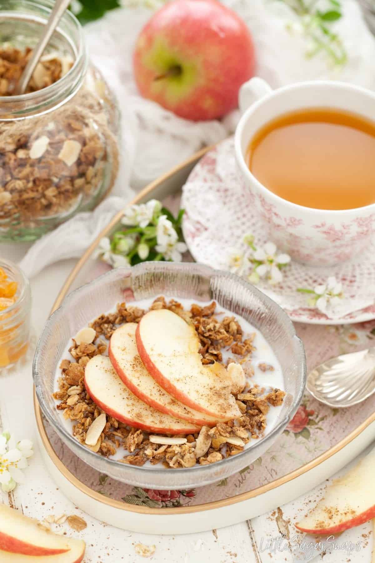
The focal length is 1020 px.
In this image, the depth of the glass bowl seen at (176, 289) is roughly 563 mm.
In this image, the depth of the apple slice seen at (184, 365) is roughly 509 mm.
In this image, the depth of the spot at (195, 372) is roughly 508 mm.
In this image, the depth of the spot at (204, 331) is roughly 533 mm.
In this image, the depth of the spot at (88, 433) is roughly 493 mm.
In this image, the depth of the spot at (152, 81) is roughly 677 mm.
